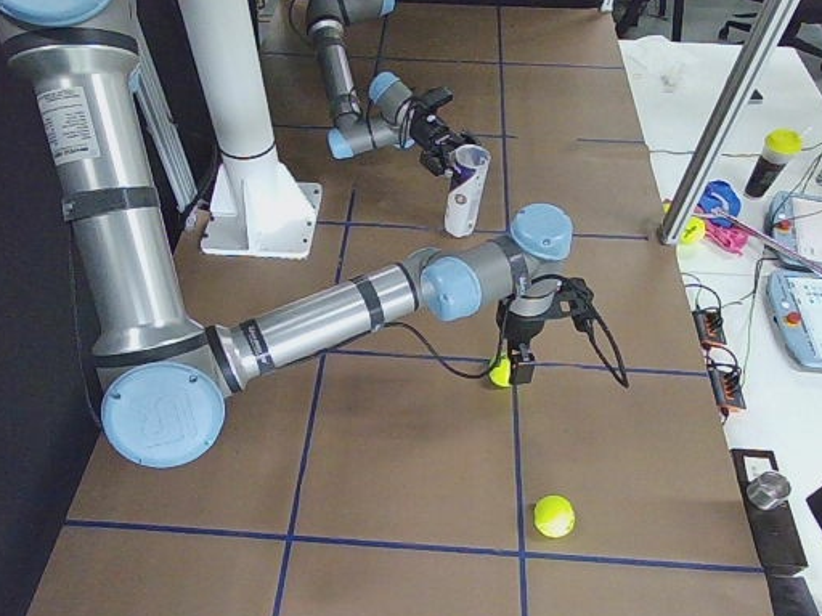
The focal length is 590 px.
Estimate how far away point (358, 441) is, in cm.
112.6
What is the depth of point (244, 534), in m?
1.023
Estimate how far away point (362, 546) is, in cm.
101.3
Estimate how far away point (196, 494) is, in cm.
106.5
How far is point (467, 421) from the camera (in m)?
1.153
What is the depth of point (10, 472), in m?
1.018
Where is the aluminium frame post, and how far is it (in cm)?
(773, 24), 101.8 cm
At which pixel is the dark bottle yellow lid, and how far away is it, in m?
(779, 145), 1.562 m
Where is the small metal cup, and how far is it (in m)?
(766, 490), 1.080 m
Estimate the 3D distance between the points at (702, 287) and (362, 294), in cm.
105.9
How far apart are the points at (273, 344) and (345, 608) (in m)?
0.460
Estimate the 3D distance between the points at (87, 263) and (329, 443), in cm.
61.1
